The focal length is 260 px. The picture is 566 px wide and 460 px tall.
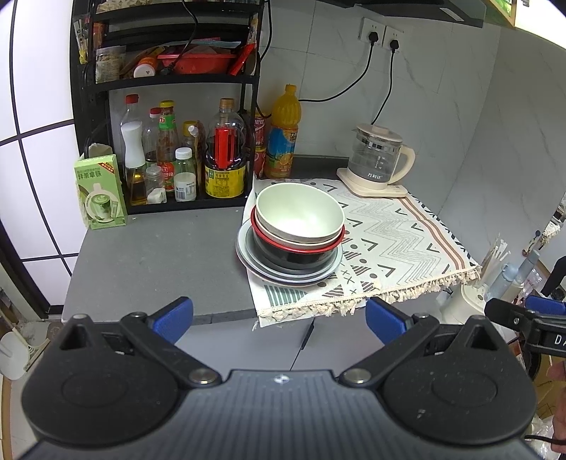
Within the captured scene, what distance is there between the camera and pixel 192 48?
435 millimetres

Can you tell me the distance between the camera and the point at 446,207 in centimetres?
124.9

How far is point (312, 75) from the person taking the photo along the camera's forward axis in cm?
66.9

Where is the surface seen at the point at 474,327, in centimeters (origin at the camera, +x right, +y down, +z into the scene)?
(7.3, 3.4, 7.4)

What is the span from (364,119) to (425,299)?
0.622 meters

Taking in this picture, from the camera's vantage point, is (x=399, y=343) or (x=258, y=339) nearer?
(x=399, y=343)

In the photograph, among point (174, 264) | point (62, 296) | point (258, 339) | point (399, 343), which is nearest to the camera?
point (399, 343)

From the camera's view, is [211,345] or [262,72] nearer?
[211,345]

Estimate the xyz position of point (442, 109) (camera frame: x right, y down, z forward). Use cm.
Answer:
(67.8, -53.3, 85.8)

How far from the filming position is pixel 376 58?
66.7 centimetres

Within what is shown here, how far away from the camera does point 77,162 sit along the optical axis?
0.408 meters

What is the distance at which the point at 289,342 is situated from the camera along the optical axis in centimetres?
58.1

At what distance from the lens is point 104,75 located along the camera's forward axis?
0.399m

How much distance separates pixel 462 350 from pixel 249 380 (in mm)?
64

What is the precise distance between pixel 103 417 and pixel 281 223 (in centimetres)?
45.9

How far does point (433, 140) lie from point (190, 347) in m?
1.170

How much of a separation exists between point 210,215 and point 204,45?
0.395 m

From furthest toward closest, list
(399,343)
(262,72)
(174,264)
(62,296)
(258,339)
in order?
(62,296), (262,72), (258,339), (174,264), (399,343)

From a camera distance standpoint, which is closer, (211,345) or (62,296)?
(211,345)

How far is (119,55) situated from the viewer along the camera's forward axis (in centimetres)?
39.9

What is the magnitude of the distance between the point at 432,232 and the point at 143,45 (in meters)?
0.929

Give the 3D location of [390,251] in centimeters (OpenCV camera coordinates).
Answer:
(26.3, 3.6, 58.9)

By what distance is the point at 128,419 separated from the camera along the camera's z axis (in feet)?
0.129
